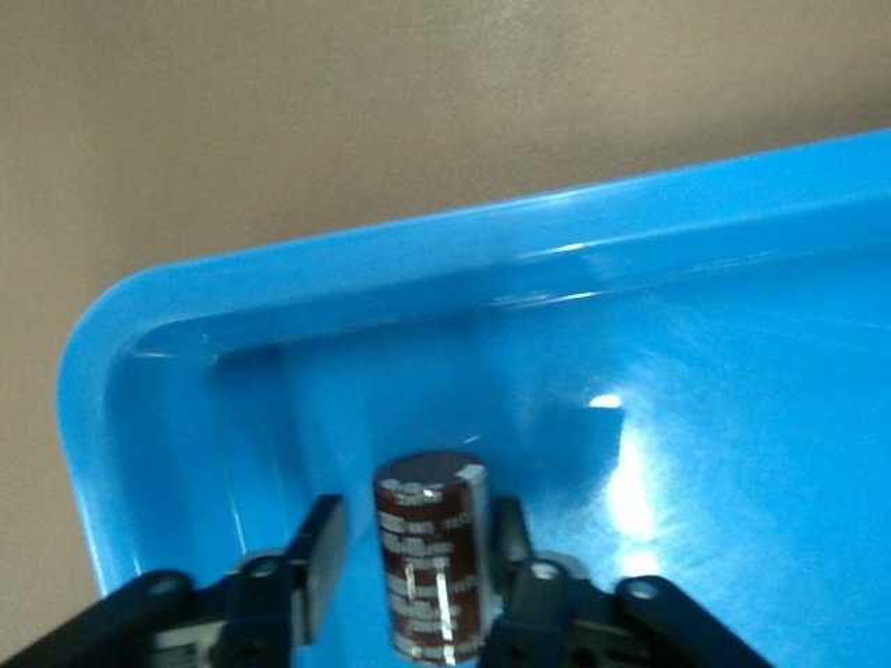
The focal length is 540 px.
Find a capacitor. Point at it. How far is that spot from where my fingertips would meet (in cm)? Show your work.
Where the fingertips would meet: pixel (416, 543), depth: about 16.4 cm
Capacitor: pixel (433, 555), depth: about 12.7 cm
Ahead = object depth - fingertip depth = 12.7 - 16.4 = -3.7 cm
Right of the fingertips: about 0.6 cm
Down from the fingertips: about -1.1 cm
Distance = sqrt(ahead^2 + right^2 + down^2) = sqrt((-3.7)^2 + 0.6^2 + (-1.1)^2) = 3.9 cm
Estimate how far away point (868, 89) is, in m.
0.135
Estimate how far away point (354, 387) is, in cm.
15.4
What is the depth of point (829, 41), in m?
0.134
